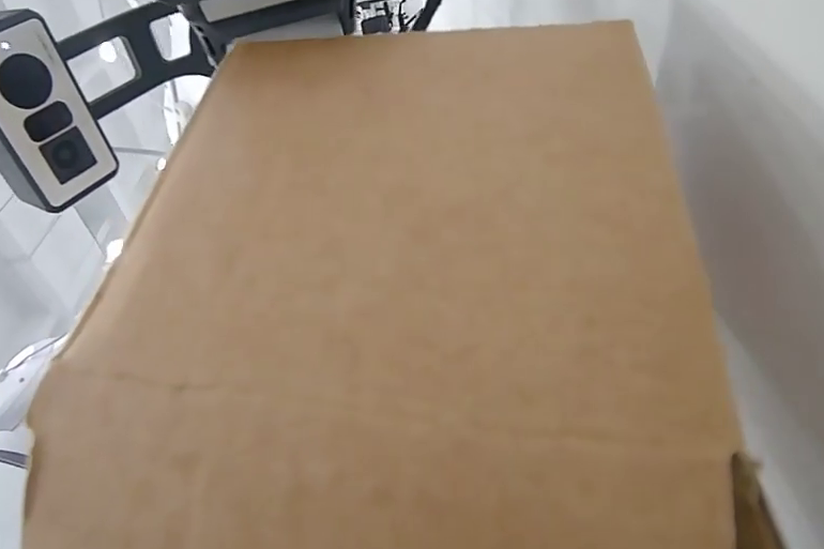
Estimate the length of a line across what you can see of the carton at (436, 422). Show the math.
Physical size ≈ 7.9 cm
Opposite edges: (28, 422), (736, 422)
Size in pixels = 736 − 28 = 708 px
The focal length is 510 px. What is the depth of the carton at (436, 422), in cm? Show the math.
Distance from the camera = focal length × physical size ÷ size in pixels = 510 × 7.9 ÷ 708 = 5.7 cm
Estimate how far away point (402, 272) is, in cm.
6.6
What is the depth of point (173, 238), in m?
0.073
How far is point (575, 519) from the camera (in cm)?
4.7
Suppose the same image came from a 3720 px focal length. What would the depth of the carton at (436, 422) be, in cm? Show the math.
Distance from the camera = focal length × physical size ÷ size in pixels = 3720 × 7.9 ÷ 708 = 41.5 cm
